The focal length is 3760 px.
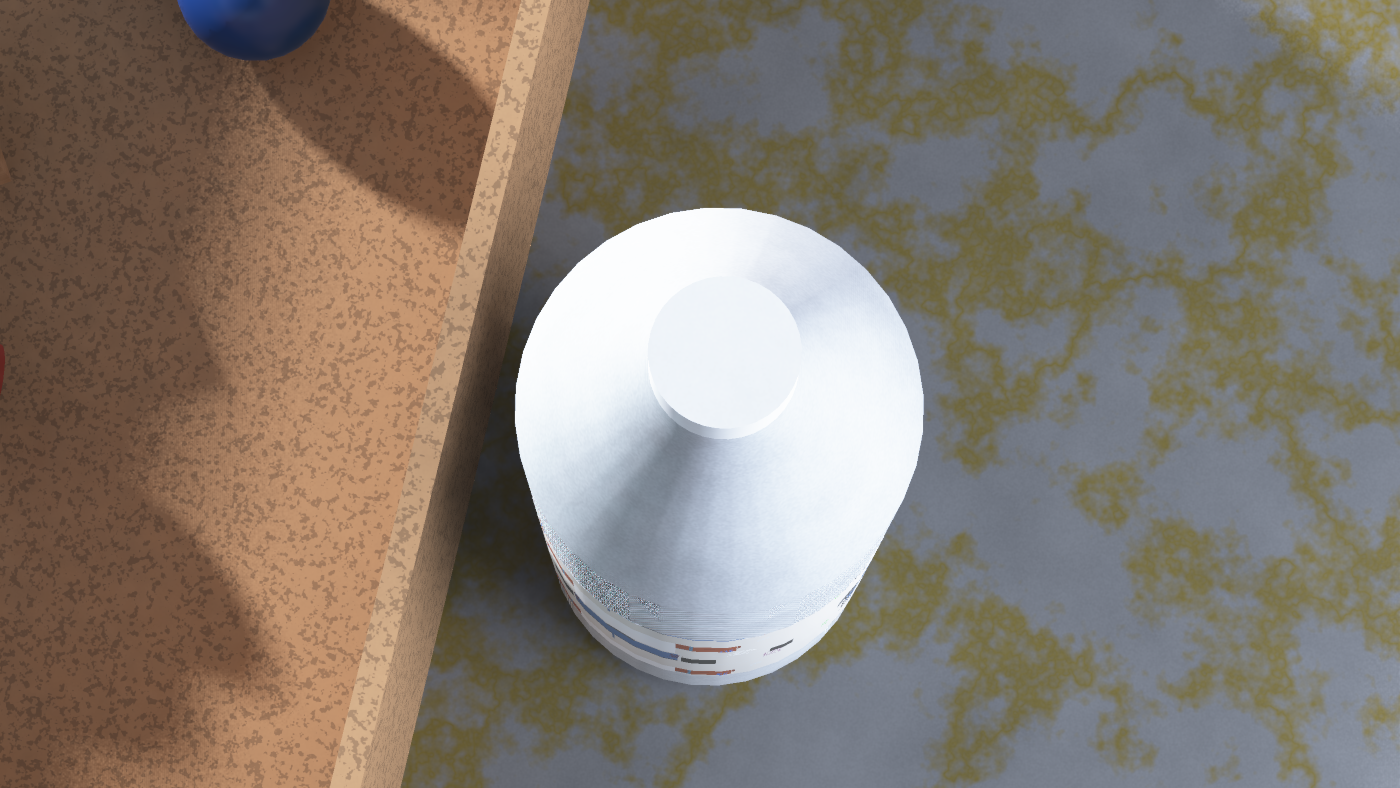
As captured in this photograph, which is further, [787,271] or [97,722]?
[97,722]

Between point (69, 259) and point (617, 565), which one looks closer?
point (617, 565)

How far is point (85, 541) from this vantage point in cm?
103.3

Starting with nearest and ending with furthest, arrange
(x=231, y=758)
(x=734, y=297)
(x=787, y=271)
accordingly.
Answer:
(x=734, y=297) → (x=787, y=271) → (x=231, y=758)

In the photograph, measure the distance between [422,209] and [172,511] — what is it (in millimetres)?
108

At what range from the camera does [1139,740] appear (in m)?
1.031

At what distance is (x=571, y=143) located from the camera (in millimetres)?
1053

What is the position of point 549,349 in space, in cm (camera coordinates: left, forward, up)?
(3.2, 79.8, 0.9)

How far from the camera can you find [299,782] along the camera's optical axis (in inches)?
40.32

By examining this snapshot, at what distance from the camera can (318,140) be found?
1050 mm

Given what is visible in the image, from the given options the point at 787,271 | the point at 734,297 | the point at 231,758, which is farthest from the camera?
the point at 231,758

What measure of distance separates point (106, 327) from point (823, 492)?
326 millimetres

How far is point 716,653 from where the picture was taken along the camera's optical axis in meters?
0.916

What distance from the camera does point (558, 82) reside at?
40.03 inches

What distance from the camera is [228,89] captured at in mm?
1052

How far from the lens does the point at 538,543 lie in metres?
1.037

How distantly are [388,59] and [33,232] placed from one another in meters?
0.110

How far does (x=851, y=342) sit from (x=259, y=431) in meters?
0.299

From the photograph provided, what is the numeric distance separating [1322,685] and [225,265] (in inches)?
12.77

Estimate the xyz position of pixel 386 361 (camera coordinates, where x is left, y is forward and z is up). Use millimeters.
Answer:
(87, 1041, 9)

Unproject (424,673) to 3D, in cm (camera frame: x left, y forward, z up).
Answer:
(7.5, 102.1, -7.6)

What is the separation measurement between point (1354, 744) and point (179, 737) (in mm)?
321

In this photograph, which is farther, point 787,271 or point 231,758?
point 231,758
